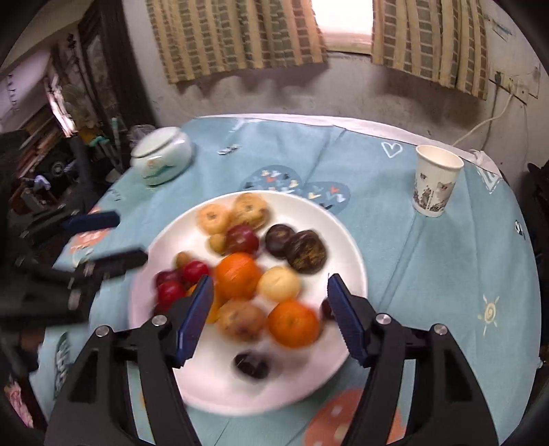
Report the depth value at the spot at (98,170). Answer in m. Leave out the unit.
1.924
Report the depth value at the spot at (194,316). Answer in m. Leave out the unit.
0.079
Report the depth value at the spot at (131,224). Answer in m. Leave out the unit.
0.320
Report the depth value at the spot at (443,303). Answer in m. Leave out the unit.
0.158
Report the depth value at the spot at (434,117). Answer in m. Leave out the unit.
0.596
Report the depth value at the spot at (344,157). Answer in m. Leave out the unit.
0.332
